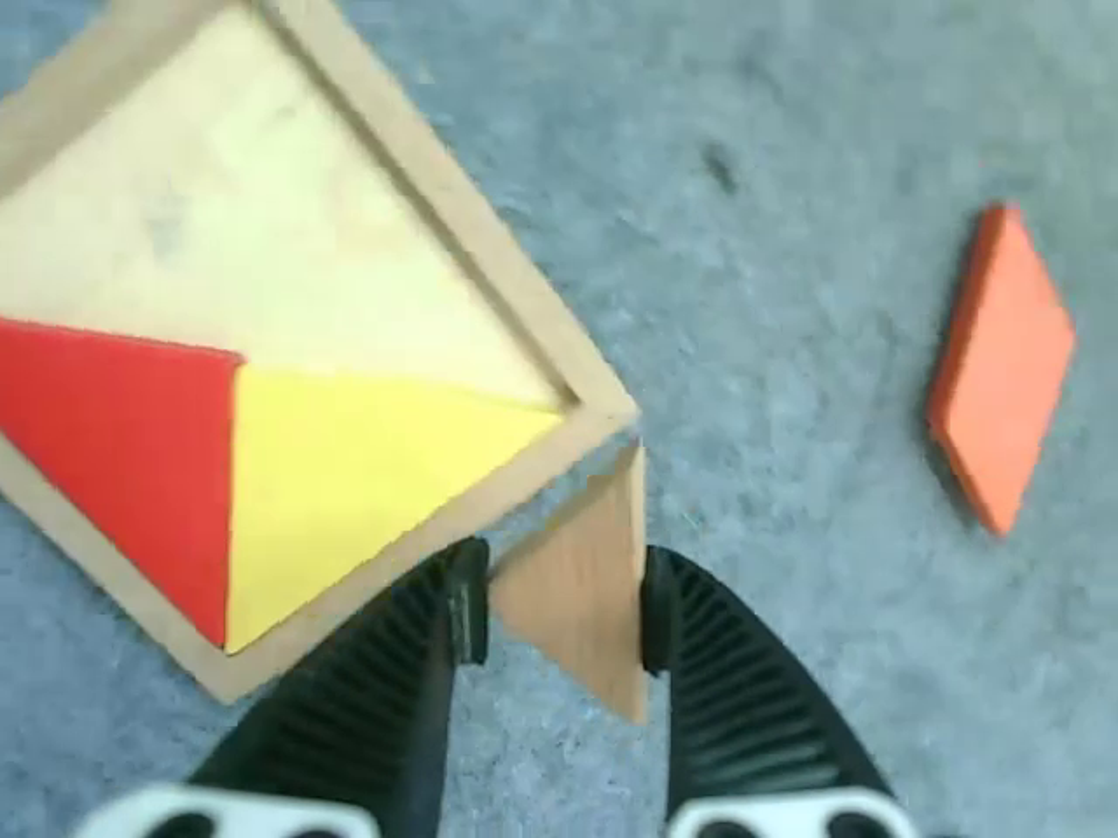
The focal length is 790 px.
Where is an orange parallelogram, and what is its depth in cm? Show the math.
Position in the image: (1000, 369)
Endpoints: (937, 351), (1061, 384)
Span in the image = √((1061 - 937)² + (384 - 351)²) = 128 px
Real span ≈ 2.8 cm
Distance = focal length · real span / span in the image = 790 · 2.8 / 128 = 17.3 cm
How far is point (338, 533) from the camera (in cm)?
17.3
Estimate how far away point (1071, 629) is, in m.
0.207
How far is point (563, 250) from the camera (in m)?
0.171
